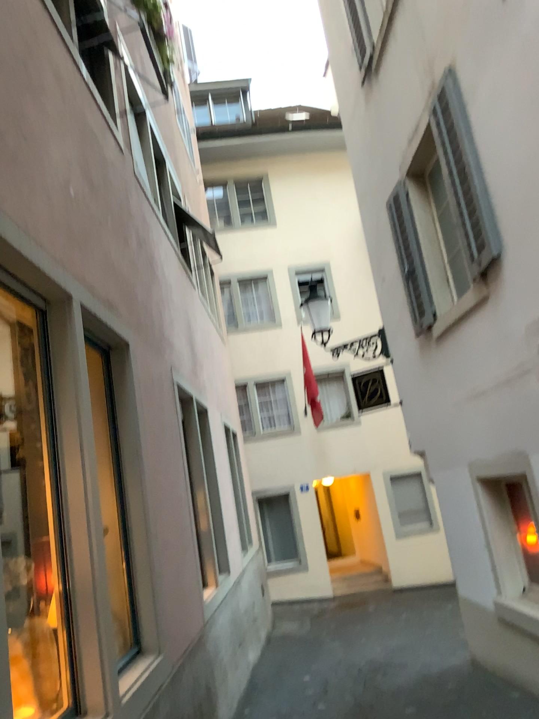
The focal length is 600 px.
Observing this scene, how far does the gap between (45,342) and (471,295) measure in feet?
10.5

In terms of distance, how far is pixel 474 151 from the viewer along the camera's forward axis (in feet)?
14.0

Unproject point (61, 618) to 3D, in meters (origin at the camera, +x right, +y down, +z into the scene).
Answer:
(-0.99, 1.28, 2.88)

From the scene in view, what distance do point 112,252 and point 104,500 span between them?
1.68 meters

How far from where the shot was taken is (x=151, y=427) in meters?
4.32

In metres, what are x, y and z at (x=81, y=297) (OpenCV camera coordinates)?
(-1.03, -0.30, 3.29)

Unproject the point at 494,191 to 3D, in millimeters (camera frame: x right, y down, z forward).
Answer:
(1556, -1107, 4121)

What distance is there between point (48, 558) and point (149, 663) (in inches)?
35.9

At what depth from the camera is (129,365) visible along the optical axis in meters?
4.20

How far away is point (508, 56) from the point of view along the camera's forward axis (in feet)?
12.1

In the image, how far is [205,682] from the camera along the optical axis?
4457mm

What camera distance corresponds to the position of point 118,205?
15.2 feet

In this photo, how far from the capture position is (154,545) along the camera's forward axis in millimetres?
3906

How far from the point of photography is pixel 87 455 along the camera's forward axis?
2996 millimetres

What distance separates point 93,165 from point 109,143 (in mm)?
864

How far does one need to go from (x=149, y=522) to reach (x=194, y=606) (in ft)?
3.72

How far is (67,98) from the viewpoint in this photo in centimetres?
372
